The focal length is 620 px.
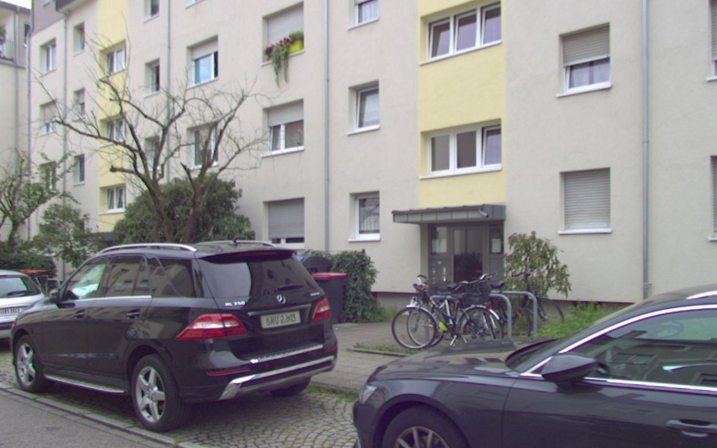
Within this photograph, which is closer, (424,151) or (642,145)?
(642,145)

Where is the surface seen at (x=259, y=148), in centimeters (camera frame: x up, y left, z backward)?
(222, 298, -1880)

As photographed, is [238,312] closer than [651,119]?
Yes

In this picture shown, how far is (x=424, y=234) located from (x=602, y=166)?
4429 mm

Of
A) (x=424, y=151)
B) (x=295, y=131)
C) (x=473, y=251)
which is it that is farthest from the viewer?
(x=295, y=131)

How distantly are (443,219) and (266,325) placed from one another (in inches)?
318

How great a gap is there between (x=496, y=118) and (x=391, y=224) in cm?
357

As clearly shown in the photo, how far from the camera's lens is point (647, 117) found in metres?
11.8

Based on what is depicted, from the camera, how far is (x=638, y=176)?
467 inches

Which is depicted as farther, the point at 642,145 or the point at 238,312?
the point at 642,145

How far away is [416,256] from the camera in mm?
14979

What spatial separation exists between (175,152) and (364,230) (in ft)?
19.5

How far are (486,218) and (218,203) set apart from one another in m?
7.77

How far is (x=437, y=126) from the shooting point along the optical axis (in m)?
14.7

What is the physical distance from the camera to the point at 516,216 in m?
13.4

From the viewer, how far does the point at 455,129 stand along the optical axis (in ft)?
48.1

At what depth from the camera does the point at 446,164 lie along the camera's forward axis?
1608 centimetres

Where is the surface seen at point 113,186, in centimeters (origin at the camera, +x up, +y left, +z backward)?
(143, 967, -2428)

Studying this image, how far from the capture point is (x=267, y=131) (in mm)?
18993

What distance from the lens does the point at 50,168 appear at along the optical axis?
80.9 ft

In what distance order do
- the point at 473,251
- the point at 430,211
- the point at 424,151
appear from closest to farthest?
the point at 430,211 → the point at 424,151 → the point at 473,251

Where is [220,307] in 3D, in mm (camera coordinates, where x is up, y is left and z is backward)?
(-739, 1250, -5568)

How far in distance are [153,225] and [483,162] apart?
857 centimetres
